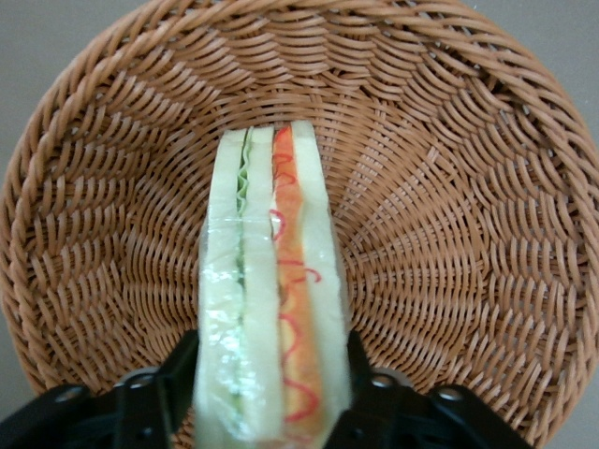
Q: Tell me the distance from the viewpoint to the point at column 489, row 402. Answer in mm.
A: 207 mm
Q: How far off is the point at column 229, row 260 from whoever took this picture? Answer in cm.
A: 13.7 cm
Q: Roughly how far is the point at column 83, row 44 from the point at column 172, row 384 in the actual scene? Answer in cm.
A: 19.5 cm
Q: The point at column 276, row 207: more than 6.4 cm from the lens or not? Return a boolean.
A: True
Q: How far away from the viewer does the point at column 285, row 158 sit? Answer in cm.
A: 16.7 cm
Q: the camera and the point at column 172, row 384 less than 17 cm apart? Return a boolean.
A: True
